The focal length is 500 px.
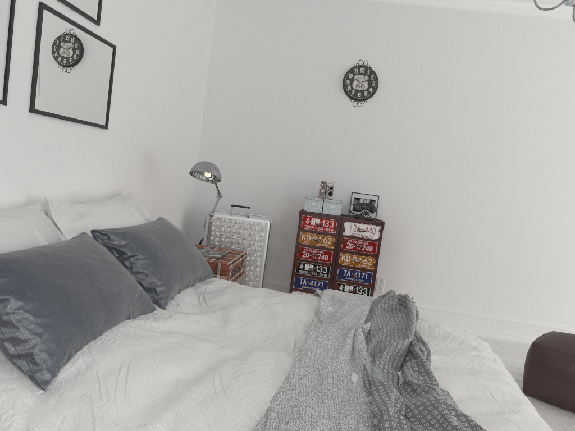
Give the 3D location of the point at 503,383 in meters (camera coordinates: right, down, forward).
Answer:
(0.87, 0.68, 2.02)

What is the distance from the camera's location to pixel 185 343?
6.19ft

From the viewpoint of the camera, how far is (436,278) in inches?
182

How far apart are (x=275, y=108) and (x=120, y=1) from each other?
6.55 ft

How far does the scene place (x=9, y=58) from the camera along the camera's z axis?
204cm

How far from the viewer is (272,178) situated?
15.5 feet

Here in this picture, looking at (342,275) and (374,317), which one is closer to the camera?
(374,317)

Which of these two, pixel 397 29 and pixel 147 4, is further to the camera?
pixel 397 29

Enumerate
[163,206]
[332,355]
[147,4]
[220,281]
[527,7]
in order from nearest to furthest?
[332,355] → [220,281] → [147,4] → [163,206] → [527,7]

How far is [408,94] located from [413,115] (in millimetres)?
198

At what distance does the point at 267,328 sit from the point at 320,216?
221 centimetres

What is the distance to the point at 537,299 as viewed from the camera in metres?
4.53

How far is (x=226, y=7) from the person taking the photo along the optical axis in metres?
4.68

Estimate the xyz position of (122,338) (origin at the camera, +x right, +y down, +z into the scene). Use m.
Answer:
(-0.58, 0.43, 1.74)

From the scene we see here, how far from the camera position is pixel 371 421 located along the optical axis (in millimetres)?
1406

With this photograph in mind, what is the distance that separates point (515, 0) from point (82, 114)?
3750 mm

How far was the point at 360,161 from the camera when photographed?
4.63 meters

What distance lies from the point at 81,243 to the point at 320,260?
273cm

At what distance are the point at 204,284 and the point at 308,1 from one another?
3008 millimetres

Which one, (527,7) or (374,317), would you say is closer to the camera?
(374,317)

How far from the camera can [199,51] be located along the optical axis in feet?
14.4

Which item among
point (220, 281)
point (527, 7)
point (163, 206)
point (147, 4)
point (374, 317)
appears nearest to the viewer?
point (374, 317)

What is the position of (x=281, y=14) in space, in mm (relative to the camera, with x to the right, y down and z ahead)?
(-60, -1865, 4626)
